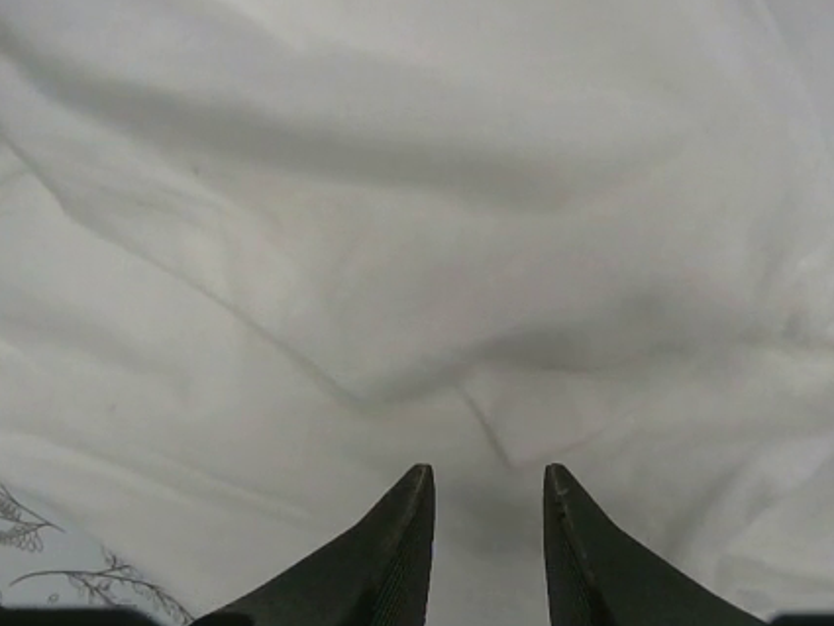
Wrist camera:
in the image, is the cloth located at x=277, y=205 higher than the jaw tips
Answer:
Yep.
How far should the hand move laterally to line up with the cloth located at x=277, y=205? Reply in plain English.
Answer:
The side offset from the fingertips to the cloth works out to 2 in to the left.
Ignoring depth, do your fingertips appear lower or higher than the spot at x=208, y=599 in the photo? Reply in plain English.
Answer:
In the photo, the fingertips appear higher than the spot at x=208, y=599.
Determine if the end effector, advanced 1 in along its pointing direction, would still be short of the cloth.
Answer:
Yep
